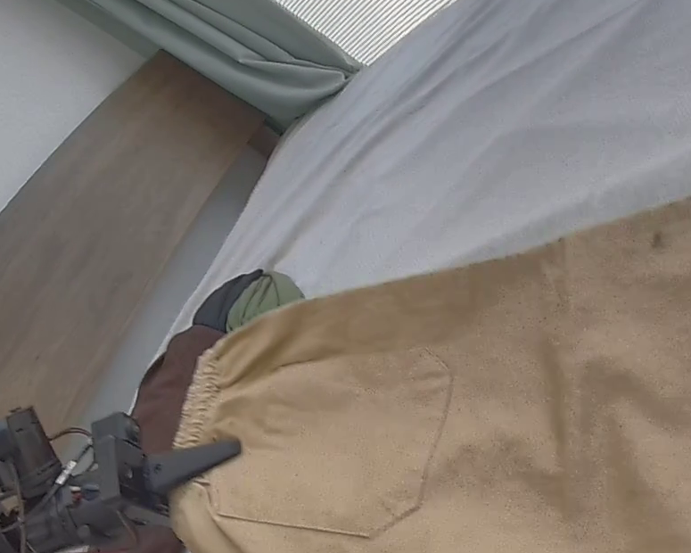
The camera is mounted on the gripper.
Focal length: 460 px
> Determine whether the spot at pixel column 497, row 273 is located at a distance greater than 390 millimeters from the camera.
no
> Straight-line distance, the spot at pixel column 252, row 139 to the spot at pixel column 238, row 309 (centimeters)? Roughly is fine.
99 centimeters
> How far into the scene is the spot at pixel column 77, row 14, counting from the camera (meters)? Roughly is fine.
1.25 meters
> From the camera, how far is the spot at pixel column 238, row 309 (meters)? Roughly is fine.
0.58 meters
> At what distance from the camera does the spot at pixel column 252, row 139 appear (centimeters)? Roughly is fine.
143 centimeters
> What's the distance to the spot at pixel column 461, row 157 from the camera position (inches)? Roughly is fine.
18 inches
